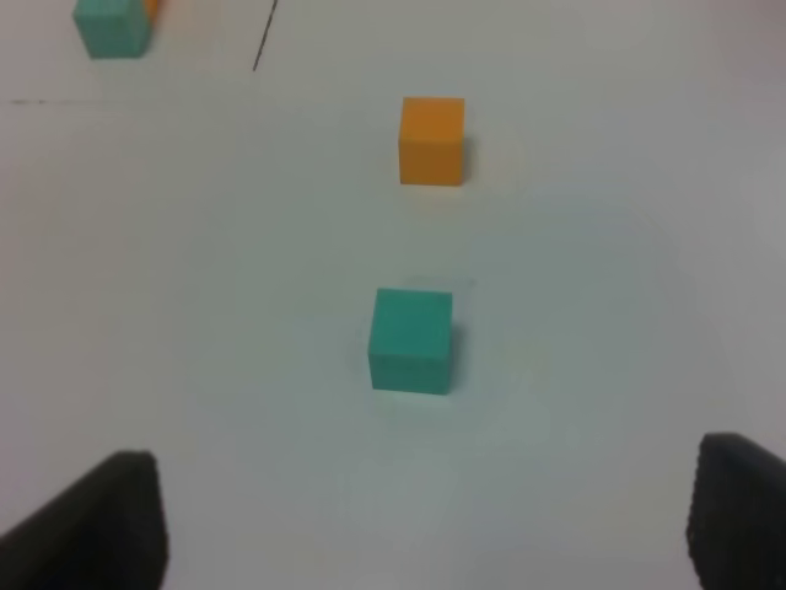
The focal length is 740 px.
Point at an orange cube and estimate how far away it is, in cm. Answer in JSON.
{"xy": [432, 140], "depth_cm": 45.5}
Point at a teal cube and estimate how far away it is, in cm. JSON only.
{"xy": [412, 341], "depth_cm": 36.9}
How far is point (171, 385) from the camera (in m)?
0.402
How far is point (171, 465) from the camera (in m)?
0.373
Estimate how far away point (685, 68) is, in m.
0.549
